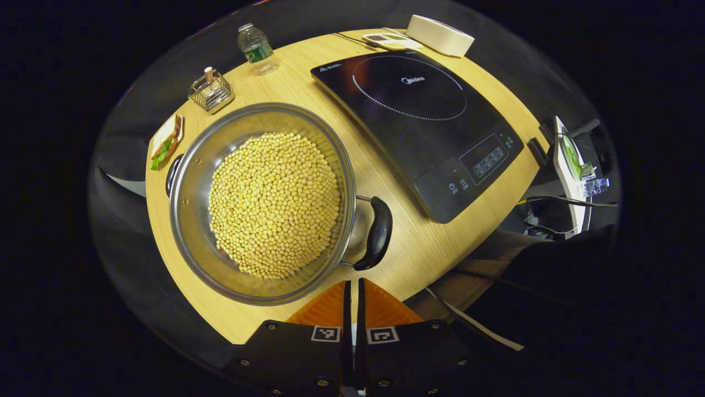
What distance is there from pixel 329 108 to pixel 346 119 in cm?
3.7

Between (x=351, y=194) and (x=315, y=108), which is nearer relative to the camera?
(x=351, y=194)

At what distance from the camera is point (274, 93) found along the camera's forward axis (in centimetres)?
23.6

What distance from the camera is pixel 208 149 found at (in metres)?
0.165

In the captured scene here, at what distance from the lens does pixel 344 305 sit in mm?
98

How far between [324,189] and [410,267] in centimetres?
15.2

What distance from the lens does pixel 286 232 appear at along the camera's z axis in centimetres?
19.3

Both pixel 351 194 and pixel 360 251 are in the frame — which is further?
pixel 360 251

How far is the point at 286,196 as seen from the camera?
7.76 inches

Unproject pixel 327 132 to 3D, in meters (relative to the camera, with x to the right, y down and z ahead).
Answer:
(-0.023, -0.076, 0.155)

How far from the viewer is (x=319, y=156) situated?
200 millimetres

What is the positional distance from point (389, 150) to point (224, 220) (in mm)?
225

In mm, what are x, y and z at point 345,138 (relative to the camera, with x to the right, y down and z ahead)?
(-8, -96, 219)

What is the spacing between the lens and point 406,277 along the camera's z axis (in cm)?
19.8

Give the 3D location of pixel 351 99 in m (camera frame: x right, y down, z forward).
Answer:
(-0.001, -0.135, 0.173)

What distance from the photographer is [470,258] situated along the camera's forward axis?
203 millimetres

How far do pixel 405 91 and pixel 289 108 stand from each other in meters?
0.142

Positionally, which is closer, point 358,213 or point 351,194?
point 351,194

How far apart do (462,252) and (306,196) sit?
0.739ft

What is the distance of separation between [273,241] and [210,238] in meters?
0.103

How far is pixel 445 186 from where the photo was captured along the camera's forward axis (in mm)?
161
